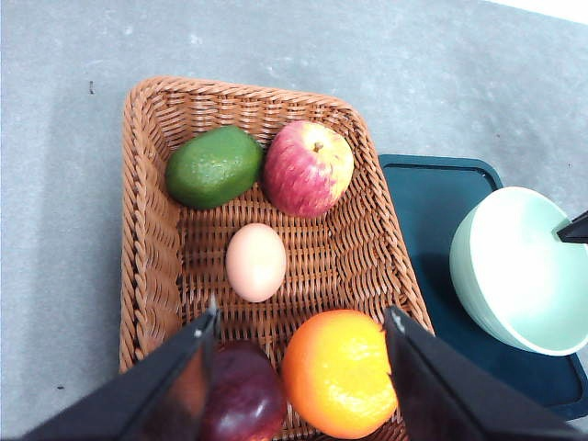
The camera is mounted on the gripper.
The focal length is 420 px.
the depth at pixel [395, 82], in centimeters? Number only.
51.8

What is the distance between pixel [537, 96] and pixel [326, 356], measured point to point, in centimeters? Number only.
53.7

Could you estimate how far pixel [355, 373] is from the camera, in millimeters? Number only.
252

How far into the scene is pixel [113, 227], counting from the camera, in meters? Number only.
0.321

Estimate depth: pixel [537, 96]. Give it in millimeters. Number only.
600

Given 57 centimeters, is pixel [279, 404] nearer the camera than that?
yes

